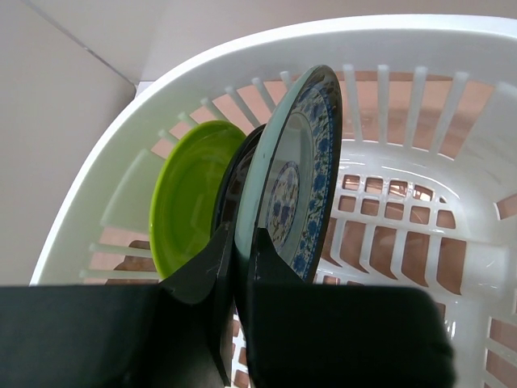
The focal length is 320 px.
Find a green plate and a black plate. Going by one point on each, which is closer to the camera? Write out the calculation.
Green plate: at (187, 195), depth ≈ 24.1 cm
Black plate: at (228, 190), depth ≈ 19.4 cm
Comparison: 19.4 < 24.1
Answer: black plate
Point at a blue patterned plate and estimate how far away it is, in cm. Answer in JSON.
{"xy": [295, 173], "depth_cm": 18.8}
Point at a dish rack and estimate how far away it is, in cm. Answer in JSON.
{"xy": [404, 33], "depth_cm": 17.1}
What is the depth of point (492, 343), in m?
0.222
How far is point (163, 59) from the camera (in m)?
0.401
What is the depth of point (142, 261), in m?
0.303
